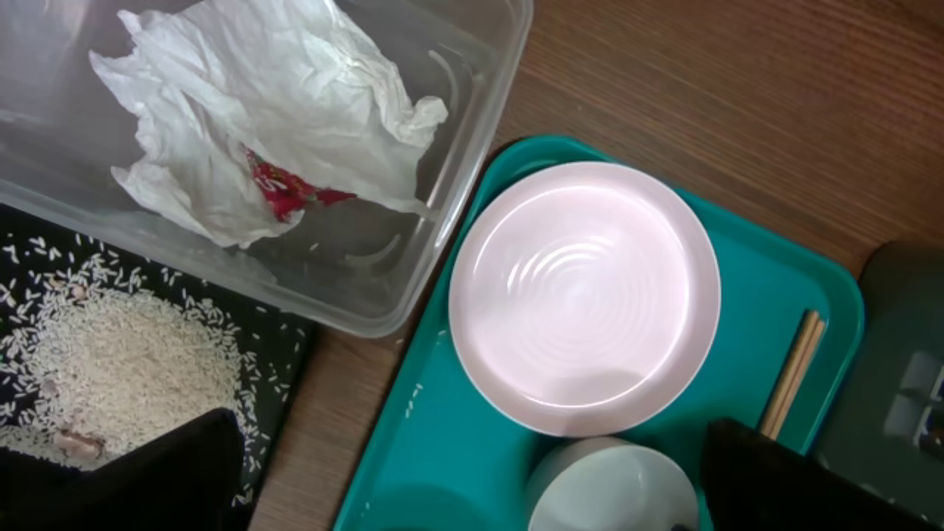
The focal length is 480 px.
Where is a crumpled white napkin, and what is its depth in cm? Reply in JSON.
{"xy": [266, 102], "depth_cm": 26.1}
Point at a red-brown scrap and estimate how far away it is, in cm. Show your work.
Location: (80, 443)
Opposite edges: (53, 437), (99, 454)
Size in pixels = sqrt((99 - 53)^2 + (454 - 437)^2) = 49 px
Real size ≈ 3.0 cm
Depth = focal length * real size / size in pixels = 480 * 3.0 / 49 = 29.4 cm
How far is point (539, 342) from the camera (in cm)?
33.7
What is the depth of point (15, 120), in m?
0.293
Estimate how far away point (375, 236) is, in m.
0.320
